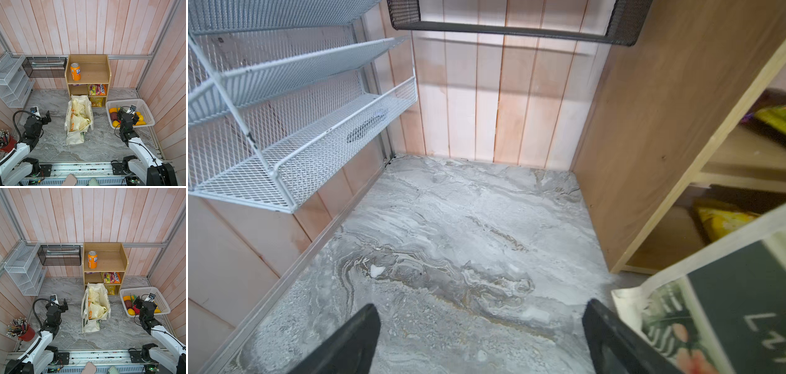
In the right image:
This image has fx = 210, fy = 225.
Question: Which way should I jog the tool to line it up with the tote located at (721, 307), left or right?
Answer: right

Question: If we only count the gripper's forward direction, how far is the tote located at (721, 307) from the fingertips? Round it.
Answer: about 2 in

